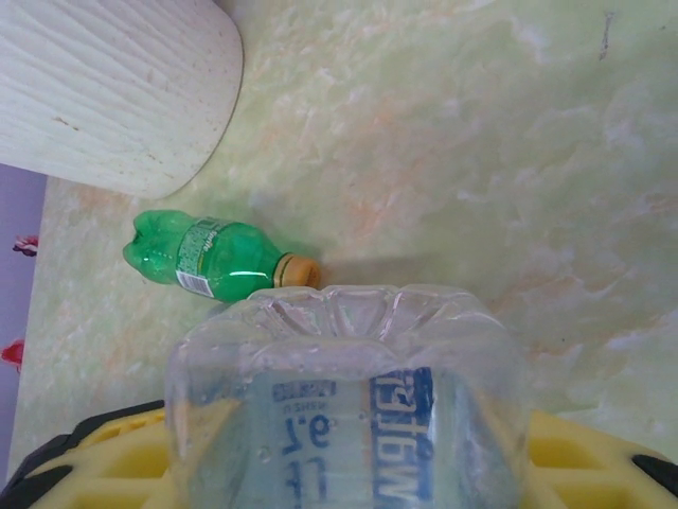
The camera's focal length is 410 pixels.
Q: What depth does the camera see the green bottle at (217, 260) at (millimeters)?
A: 283 mm
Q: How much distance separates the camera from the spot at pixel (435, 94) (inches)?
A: 10.6 in
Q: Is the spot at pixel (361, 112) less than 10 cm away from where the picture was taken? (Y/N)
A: N
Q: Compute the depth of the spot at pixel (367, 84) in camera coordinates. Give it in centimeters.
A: 30.5 cm
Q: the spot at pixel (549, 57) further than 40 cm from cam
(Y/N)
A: N
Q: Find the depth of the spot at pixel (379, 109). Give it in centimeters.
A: 29.3 cm
